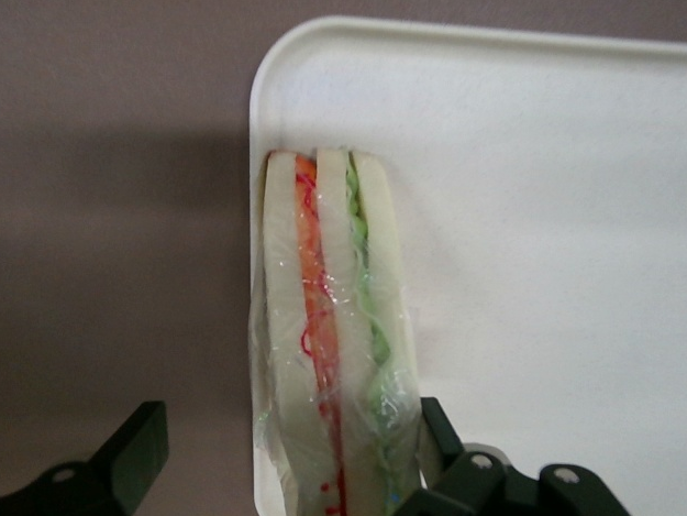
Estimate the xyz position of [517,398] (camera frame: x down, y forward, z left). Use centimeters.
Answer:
(7.4, 22.1, -9.1)

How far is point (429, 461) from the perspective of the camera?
0.126 m

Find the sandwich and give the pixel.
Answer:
[335, 346]

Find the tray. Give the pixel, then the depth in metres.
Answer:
[545, 213], 0.192 metres

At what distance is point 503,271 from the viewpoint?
20.0 centimetres

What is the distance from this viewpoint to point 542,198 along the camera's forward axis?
0.190 m

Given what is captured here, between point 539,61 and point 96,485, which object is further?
point 539,61

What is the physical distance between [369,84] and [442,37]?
34mm

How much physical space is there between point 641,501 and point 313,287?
0.810ft

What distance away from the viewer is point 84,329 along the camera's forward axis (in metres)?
0.216

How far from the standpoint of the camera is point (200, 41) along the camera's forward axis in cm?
17.5

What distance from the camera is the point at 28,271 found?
0.679 ft

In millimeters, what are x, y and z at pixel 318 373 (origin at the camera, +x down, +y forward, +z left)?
(35, 130, 8)

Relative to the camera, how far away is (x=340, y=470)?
0.127m

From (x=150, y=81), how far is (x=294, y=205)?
0.091 metres

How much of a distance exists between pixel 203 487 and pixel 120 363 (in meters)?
0.090

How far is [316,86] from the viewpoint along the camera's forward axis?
6.94 inches

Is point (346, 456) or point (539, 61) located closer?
point (346, 456)
